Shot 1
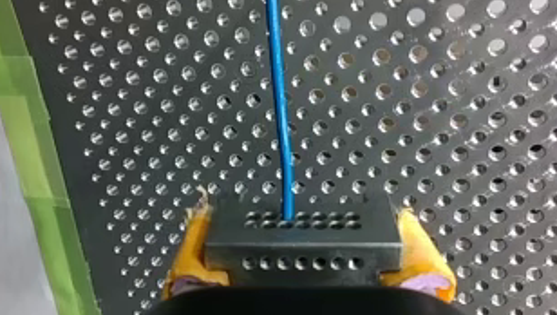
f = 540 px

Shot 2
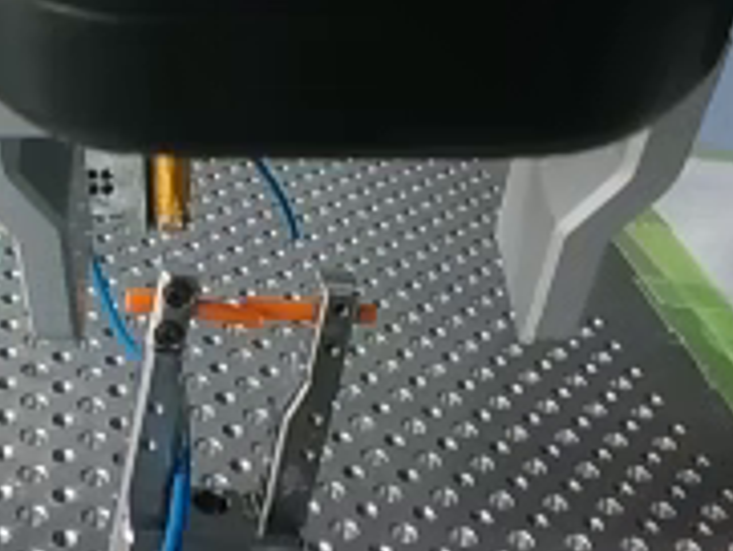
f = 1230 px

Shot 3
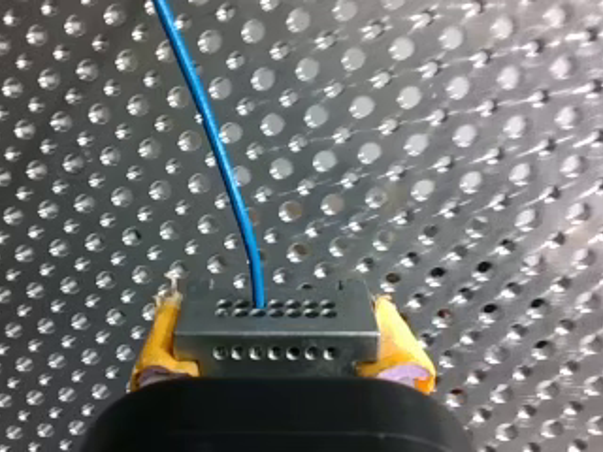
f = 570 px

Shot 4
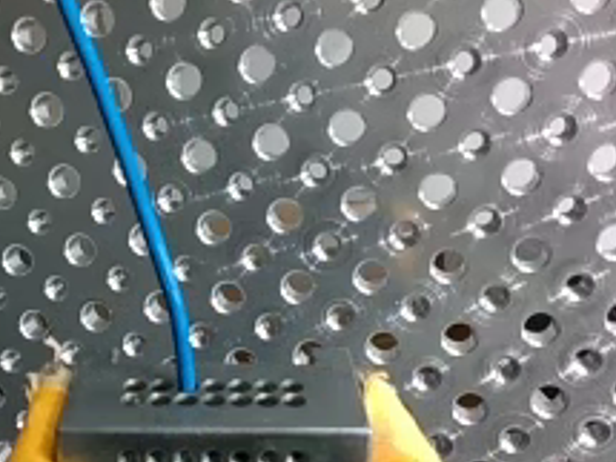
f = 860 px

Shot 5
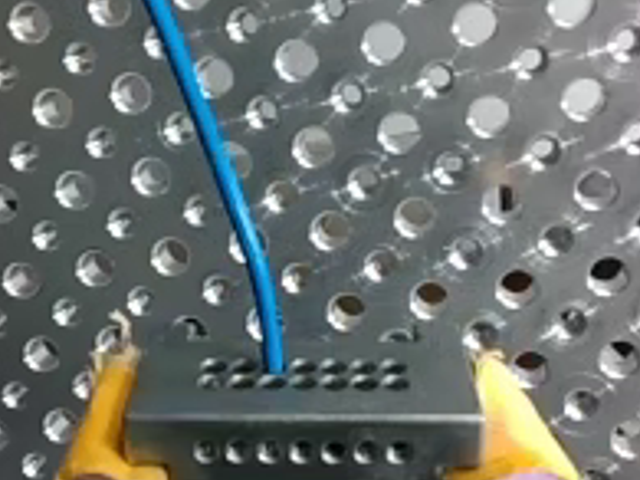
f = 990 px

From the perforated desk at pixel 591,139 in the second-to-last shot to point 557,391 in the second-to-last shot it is 0.067 m.
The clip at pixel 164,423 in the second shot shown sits 0.187 m from the camera.
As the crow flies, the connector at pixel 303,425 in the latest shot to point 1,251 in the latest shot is 0.154 m.
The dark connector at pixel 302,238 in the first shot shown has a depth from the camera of 0.114 m.
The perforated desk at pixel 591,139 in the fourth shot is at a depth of 0.223 m.
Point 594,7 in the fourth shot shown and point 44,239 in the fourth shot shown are 0.154 m apart.
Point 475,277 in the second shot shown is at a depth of 0.586 m.
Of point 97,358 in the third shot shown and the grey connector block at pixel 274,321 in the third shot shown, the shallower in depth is the grey connector block at pixel 274,321 in the third shot shown.
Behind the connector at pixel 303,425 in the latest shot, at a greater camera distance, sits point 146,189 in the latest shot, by 0.124 m.
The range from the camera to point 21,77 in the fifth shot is 0.232 m.
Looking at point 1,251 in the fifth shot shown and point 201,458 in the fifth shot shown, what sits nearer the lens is point 201,458 in the fifth shot shown.
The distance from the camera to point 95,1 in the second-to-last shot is 0.227 m.
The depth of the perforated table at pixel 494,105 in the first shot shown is 0.294 m.
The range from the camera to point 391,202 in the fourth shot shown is 0.230 m.
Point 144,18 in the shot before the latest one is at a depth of 0.227 m.
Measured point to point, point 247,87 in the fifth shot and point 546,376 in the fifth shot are 0.097 m apart.
